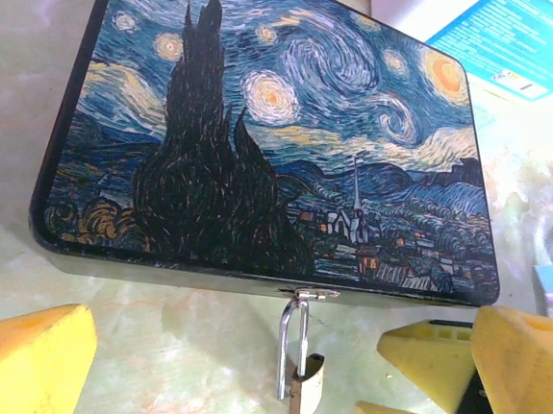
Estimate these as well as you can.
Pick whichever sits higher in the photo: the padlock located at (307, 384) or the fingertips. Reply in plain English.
In the photo, the fingertips appear higher than the padlock located at (307, 384).
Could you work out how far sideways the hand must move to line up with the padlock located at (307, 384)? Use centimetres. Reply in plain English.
Measured left/right from the fingertips, the padlock located at (307, 384) sits 1.5cm right.
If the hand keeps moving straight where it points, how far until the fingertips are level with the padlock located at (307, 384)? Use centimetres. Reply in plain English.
Counting only the direction the gripper points, the padlock located at (307, 384) is ahead of the jaw tips by 6.6cm.
